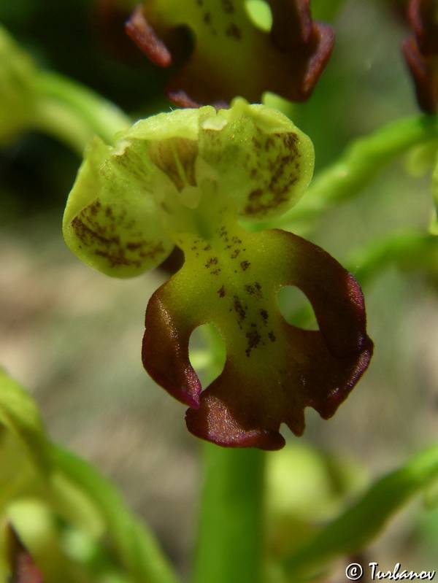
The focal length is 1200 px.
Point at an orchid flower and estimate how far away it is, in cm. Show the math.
Position in the image: (224, 265)
Opposite edges: (148, 119), (303, 428)
Span in pixels = √((303 - 148)² + (428 - 119)²) = 346 px
Real span ≈ 1.7 cm
Depth = focal length · real span / span in pixels = 1200 · 1.7 / 346 = 5.9 cm
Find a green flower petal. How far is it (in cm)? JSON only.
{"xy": [114, 214], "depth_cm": 5.9}
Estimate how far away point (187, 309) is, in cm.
5.8
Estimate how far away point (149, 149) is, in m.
0.060
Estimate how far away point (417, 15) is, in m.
0.063
